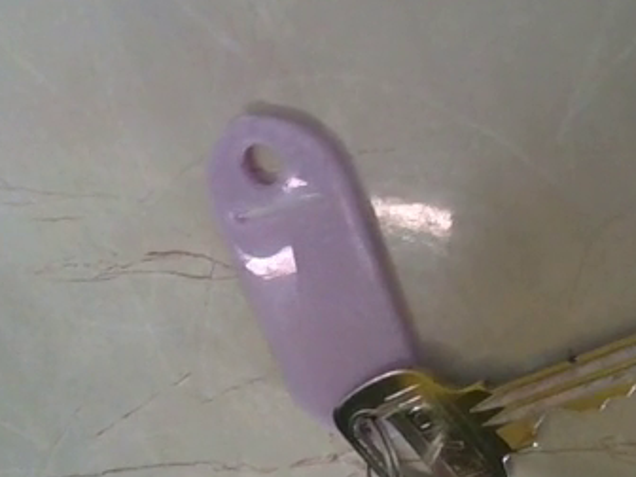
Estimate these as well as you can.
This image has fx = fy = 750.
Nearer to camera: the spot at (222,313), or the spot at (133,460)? The spot at (222,313).
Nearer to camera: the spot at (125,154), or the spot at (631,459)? The spot at (631,459).
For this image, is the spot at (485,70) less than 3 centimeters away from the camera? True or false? False.
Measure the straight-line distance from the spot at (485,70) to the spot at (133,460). 10.1 centimeters.
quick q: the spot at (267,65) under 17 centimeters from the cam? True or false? True.
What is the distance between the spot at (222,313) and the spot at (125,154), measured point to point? 2.7 centimeters.
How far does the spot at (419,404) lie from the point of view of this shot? 9.7 centimeters.
